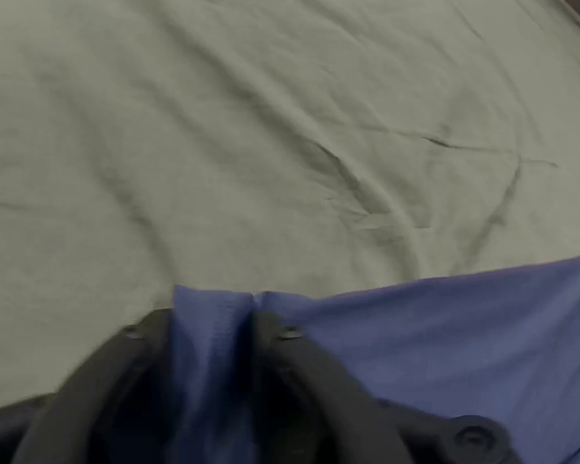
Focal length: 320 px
The range from the camera to the surface at 433,243 is 6in.
The distance between the camera and the surface at 434,205 comes out to 6in.
The estimated depth of the surface at 301,344 from the camera is 4in.
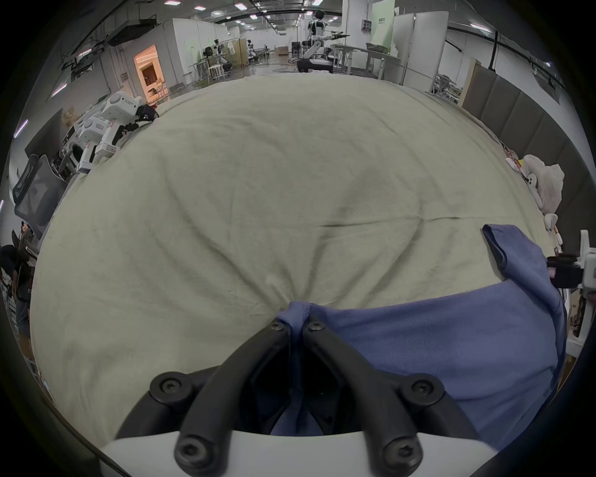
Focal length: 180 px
The range from the camera to the surface at 266,88 is 14in.
The distance between the camera and the surface at 245,101 comes out to 11in.
The estimated depth of the surface at 158,241 from the camera is 5in.
